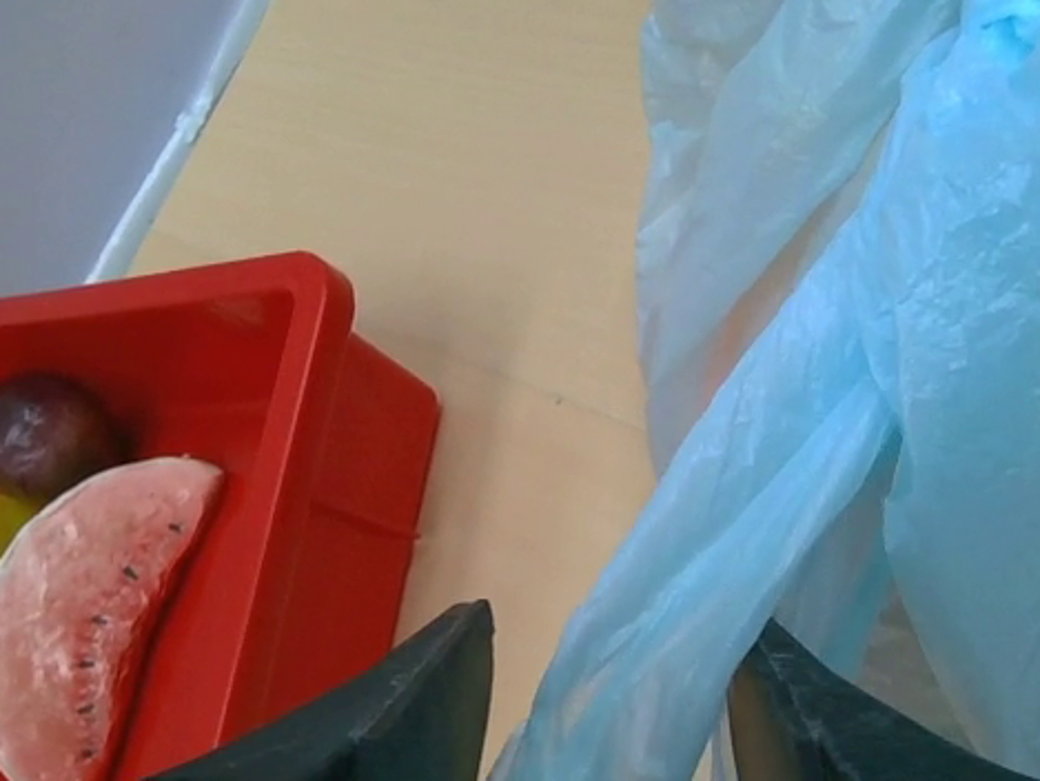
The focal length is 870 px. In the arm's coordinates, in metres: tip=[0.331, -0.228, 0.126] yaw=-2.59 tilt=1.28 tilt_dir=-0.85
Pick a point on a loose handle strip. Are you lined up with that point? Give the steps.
Loose handle strip: pixel (668, 646)
Spot straight below the gripper: (813, 699)
Error right in the picture ≈ 0.026 m (measured parallel to the ground, though from here the point appears left of the landing spot)
Error up in the picture ≈ -0.013 m (measured parallel to the ground, though from here the point appears above the landing spot)
Picture right, in the arm's axes = (cos(yaw), sin(yaw)) = (cos(-2.59), sin(-2.59)) = (-0.852, -0.524)
Picture up, in the arm's axes = (-sin(yaw), cos(yaw)) = (0.524, -0.852)
Move = error right · picture right + error up · picture up = 0.026 · (-0.852, -0.524) + (-0.013) · (0.524, -0.852) = (-0.029, -0.003) m
Goal = tip + move = (0.331, -0.228) + (-0.029, -0.003) = (0.302, -0.231) m
Distance to move = √((-0.029)² + (-0.003)²) = 0.029 m
Lined up (within 0.02 m)? 0.029 ≥ 0.02, so no
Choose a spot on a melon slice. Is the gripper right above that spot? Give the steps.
Melon slice: pixel (78, 622)
Spot straight below the gripper: (813, 699)
Error right in the picture ≈ -0.283 m
Error up in the picture ≈ 0.044 m
Picture right, in the arm's axes = (cos(yaw), sin(yaw)) = (cos(-2.59), sin(-2.59)) = (-0.852, -0.524)
Picture up, in the arm's axes = (-sin(yaw), cos(yaw)) = (0.524, -0.852)
Move = error right · picture right + error up · picture up = -0.283 · (-0.852, -0.524) + 0.044 · (0.524, -0.852) = (0.264, 0.111) m
Goal = tip + move = (0.331, -0.228) + (0.264, 0.111) = (0.595, -0.117) m
Distance to move = √(0.264² + 0.111²) = 0.286 m
Lined up (within 0.02 m)? 0.286 ≥ 0.02, so no
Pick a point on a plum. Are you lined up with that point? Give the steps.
Plum: pixel (36, 433)
Spot straight below the gripper: (813, 699)
Error right in the picture ≈ -0.304 m
Error up in the picture ≈ 0.122 m
Picture right, in the arm's axes = (cos(yaw), sin(yaw)) = (cos(-2.59), sin(-2.59)) = (-0.852, -0.524)
Picture up, in the arm's axes = (-sin(yaw), cos(yaw)) = (0.524, -0.852)
Move = error right · picture right + error up · picture up = -0.304 · (-0.852, -0.524) + 0.122 · (0.524, -0.852) = (0.323, 0.055) m
Goal = tip + move = (0.331, -0.228) + (0.323, 0.055) = (0.654, -0.173) m
Distance to move = √(0.323² + 0.055²) = 0.328 m
Lined up (within 0.02 m)? 0.328 ≥ 0.02, so no
